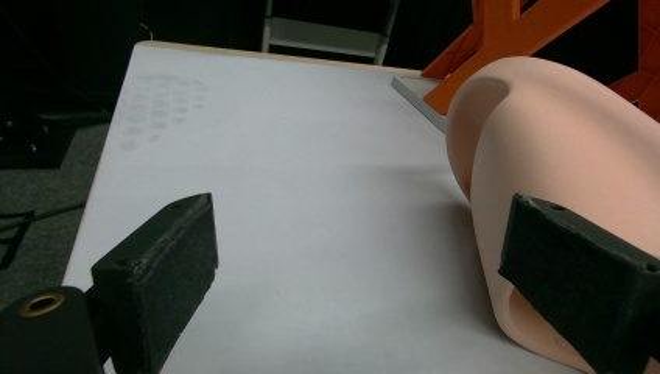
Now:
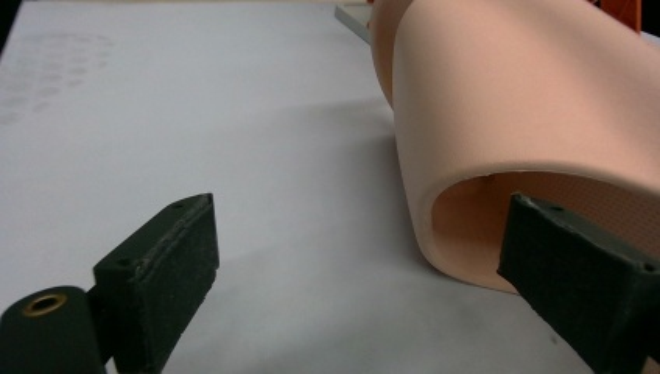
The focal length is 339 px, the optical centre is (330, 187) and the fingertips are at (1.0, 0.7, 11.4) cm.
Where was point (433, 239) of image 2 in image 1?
[511, 307]
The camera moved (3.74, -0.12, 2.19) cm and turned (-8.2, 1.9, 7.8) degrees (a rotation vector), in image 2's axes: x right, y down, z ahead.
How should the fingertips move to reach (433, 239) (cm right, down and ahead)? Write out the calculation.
Match in image 1: (511, 307)
Lens distortion: small
Corrected for the turn = (511, 307) rotated by (8.2, -1.9, -7.8) degrees = (502, 230)
Shift in x = 502 − 433 = 69 px
Pixels from centre = 502 − 330 = 172 px
Depth = (focal length × move right − pixels from centre × move ahead) ÷ shift = (339 × 3.74 − 172 × 2.19) ÷ 69 = (1267.86 − 376.68) ÷ 69 = 891.18 ÷ 69 = 12.9 cm
Right of the camera = (x − centre x) × depth ÷ focal length = (433 − 330) × 12.9 ÷ 339 = 3.9 cm
Down from the camera = (y − centre y) × depth ÷ focal length = (239 − 187) × 12.9 ÷ 339 = 2.0 cm
Offset = (right, down, depth) − fingertips = (3.9, 2.0, 12.9) − (1.0, 0.7, 11.4) = (2.9, 1.3, 1.5) cm
If I closed now, would that point be between the fingertips? maybe
